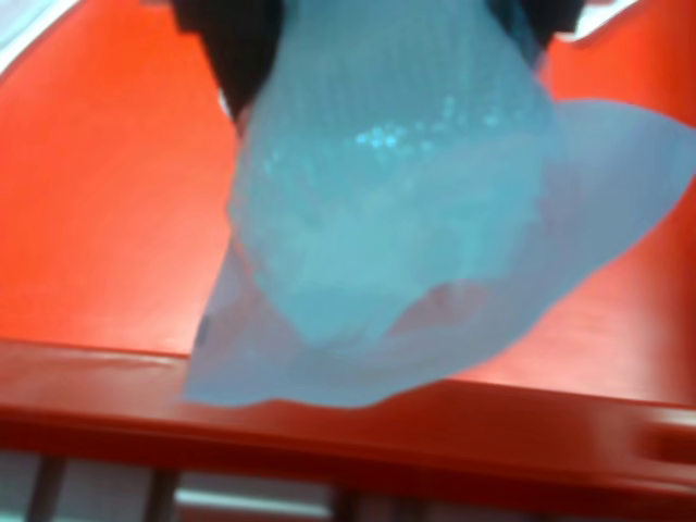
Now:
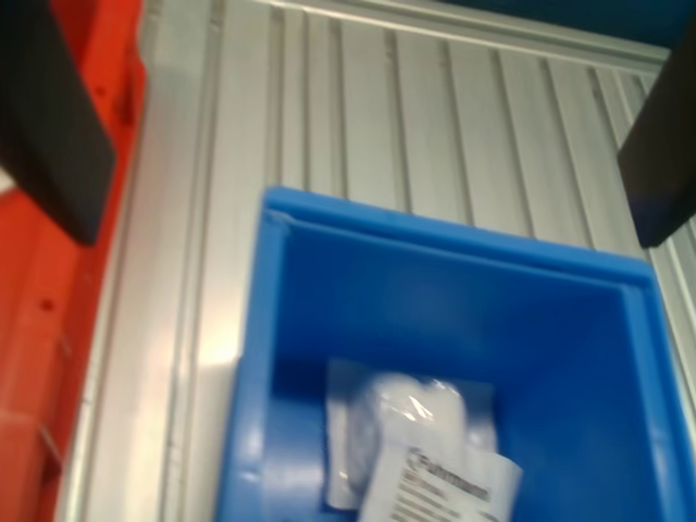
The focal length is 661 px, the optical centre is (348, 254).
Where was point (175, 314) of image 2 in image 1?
out of view
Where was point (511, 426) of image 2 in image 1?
out of view
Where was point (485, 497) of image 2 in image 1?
out of view
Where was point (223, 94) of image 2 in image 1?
out of view
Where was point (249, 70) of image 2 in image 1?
out of view
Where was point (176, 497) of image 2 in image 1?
out of view
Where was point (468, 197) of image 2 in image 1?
out of view
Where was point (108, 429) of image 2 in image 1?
out of view
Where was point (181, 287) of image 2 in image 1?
out of view
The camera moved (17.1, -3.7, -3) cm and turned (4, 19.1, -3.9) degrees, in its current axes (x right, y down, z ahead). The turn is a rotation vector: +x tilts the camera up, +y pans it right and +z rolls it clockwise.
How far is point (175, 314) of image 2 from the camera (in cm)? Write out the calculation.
Match in image 1: out of view, so can't triangulate
Estimated depth ~ 33.2 cm
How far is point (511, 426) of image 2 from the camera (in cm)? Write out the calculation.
Match in image 1: out of view, so can't triangulate
Estimated depth ~ 32.7 cm
